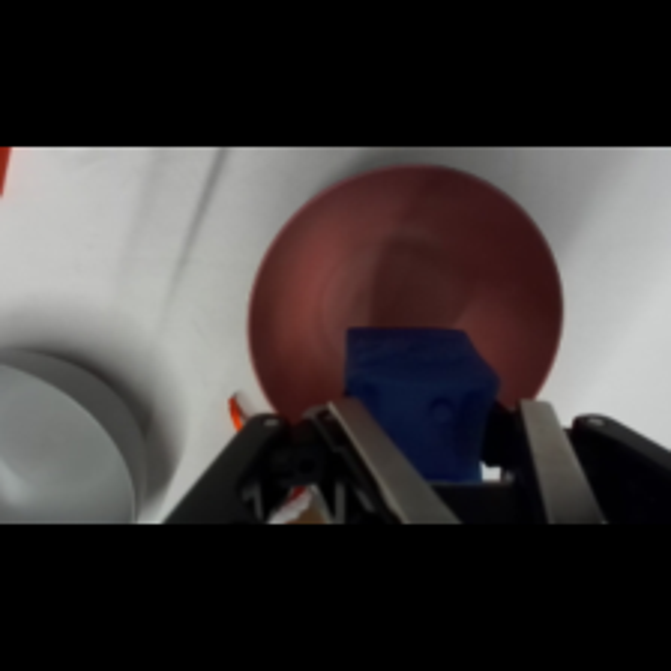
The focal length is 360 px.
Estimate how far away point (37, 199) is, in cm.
23.1
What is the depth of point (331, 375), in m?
0.259
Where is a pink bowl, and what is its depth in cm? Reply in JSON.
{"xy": [414, 247], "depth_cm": 24.3}
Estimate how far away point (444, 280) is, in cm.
25.0
